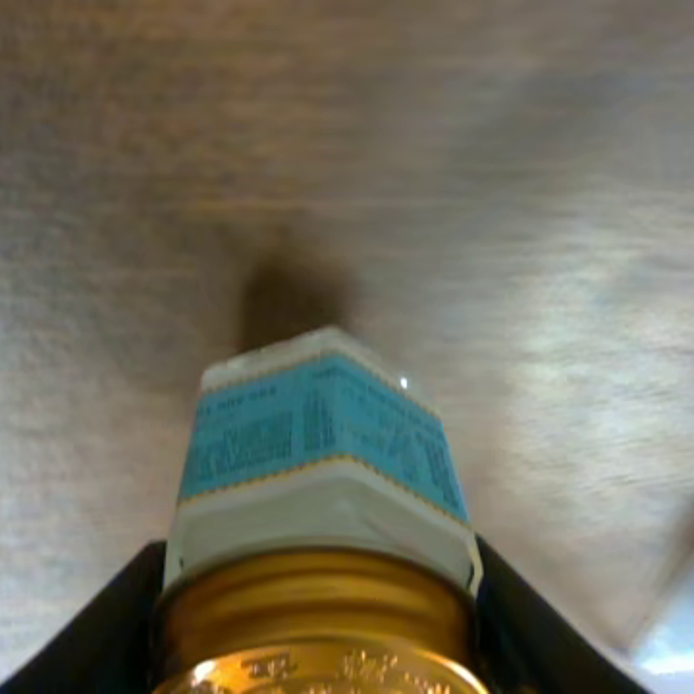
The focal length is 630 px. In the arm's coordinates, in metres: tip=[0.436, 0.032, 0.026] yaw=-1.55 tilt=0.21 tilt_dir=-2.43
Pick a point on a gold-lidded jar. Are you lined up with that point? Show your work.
Gold-lidded jar: at (295, 619)
Going straight down, the gripper lands at: (294, 411)
Gap right in the image: about -0.006 m
Gap up in the image: about 0.022 m, after correcting for the viewing angle (in raw pixels, the point is below the landing spot)
Image right, in the arm's axes = (cos(yaw), sin(yaw)) = (cos(-1.55), sin(-1.55)) = (0.021, -1.000)
Image up, in the arm's axes = (-sin(yaw), cos(yaw)) = (1.000, 0.021)
Move = gap right * image right + gap up * image up = -0.006 * (0.021, -1.000) + 0.022 * (1.000, 0.021) = (0.022, 0.006) m
New position = tip + move = (0.436, 0.032) + (0.022, 0.006) = (0.458, 0.038) m
Length of the move = sqrt(0.022^2 + 0.006^2) = 0.023 m
Lined up (within 0.02 m)? 0.023 >= 0.02, so no
